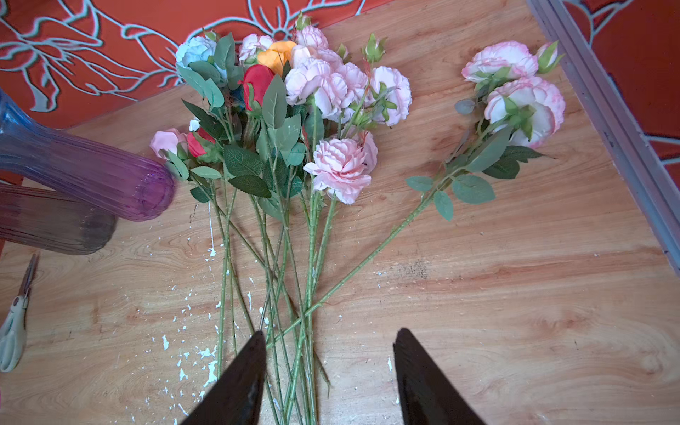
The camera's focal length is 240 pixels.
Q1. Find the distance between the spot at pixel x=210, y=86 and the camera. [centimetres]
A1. 33.9 cm

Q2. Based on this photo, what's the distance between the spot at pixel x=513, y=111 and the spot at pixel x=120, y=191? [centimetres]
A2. 54.3 cm

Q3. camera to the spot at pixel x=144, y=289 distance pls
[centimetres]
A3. 40.1 cm

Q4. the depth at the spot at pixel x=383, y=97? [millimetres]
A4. 306 mm

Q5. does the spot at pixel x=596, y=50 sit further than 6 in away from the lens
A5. yep

